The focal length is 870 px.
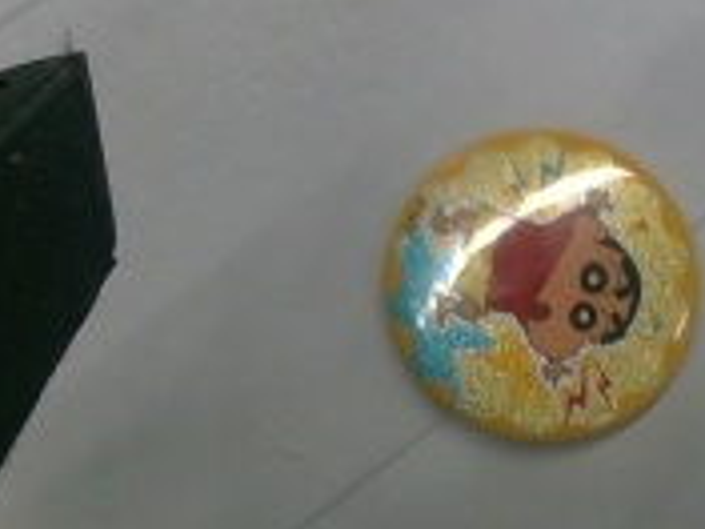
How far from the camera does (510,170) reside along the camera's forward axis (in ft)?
0.410

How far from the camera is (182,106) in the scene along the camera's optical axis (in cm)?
13.9

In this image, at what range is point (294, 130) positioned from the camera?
0.136 metres

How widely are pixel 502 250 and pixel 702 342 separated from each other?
3.2 centimetres

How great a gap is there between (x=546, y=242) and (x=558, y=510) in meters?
0.037

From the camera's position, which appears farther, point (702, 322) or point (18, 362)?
point (702, 322)

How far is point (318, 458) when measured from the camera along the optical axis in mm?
128

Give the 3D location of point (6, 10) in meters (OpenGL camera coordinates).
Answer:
(-0.057, 0.043, -0.146)

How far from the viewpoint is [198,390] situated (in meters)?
0.132

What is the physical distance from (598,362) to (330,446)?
4.0 centimetres

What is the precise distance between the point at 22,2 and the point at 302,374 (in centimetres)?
7.8

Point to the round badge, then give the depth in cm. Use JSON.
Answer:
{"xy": [542, 286], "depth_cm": 12.1}

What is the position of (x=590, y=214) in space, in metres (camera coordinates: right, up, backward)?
(0.034, 0.007, -0.122)

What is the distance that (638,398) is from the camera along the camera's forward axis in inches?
4.68

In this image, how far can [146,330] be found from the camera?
134 mm

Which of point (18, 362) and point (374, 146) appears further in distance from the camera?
point (374, 146)

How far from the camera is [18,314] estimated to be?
82 mm
